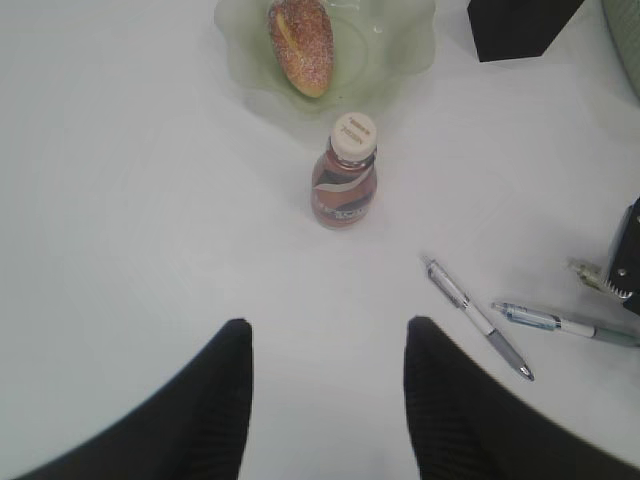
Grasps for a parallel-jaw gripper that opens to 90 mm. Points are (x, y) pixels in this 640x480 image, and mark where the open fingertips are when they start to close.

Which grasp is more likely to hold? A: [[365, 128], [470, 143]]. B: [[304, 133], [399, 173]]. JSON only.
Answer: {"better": "B", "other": "finger_hits_object"}

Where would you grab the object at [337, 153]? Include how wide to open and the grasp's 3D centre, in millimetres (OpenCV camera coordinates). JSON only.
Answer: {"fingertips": [[311, 153], [388, 170]], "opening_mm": 58, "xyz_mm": [22, -46, 363]}

